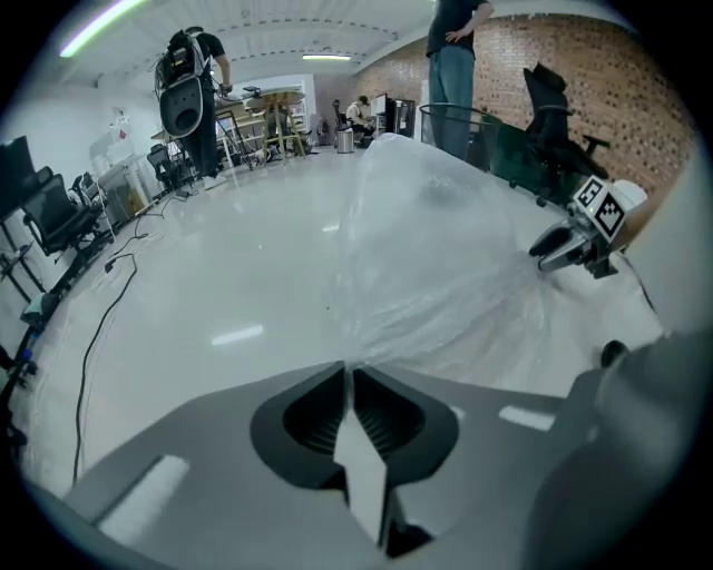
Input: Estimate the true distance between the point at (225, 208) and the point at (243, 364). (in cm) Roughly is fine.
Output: Straight line: 67 cm.
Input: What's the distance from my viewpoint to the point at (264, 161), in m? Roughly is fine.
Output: Roughly 1.61 m.
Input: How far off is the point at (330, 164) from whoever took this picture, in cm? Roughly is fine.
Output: Depth: 114 cm.
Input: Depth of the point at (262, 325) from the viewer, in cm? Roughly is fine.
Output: Somewhere near 19 cm.
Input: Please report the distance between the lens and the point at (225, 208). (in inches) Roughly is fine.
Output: That's 21 in.
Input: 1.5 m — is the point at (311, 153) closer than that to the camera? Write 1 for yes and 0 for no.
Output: 0
